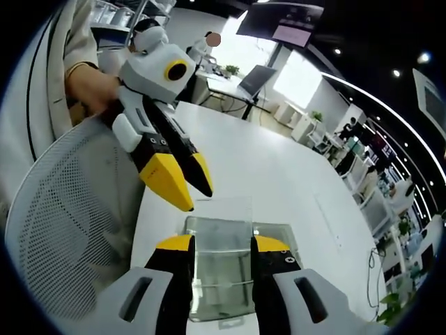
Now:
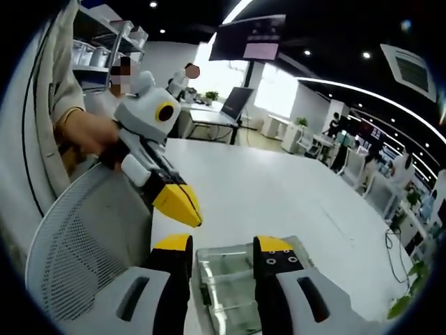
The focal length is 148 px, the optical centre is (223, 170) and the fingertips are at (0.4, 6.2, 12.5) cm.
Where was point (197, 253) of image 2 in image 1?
[187, 220]
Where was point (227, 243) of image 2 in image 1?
[218, 216]
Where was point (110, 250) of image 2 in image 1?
[101, 206]
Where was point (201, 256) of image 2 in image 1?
[190, 224]
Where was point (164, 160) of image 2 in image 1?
[174, 123]
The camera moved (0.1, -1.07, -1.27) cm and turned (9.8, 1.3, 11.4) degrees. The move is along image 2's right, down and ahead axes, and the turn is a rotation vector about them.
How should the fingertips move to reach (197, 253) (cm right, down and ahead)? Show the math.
In image 1: (187, 220)
Lens distortion: too large to triangulate
Estimated depth: about 20.5 cm
Right of the camera: about -4.1 cm
Down from the camera: about 13.2 cm
Offset = (right, down, depth) - fingertips = (-4.1, 13.2, 20.5) - (0.4, 6.2, 12.5) = (-4.5, 7.0, 8.0) cm
If I closed now, would that point be between the fingertips? no
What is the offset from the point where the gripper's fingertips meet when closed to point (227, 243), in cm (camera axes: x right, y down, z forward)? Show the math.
In image 1: (218, 216)
Lens distortion: small
With the camera's turn undone = (218, 216) rotated by (-9.8, -1.3, -11.4) degrees = (227, 246)
Shift in y = 246 - 243 = 3 px, too small to triangulate
Estimated depth: about 28.2 cm
Right of the camera: about 0.8 cm
Down from the camera: about 15.4 cm
Offset = (right, down, depth) - fingertips = (0.8, 15.4, 28.2) - (0.4, 6.2, 12.5) = (0.4, 9.2, 15.7) cm
If I closed now, would that point be between the fingertips? no
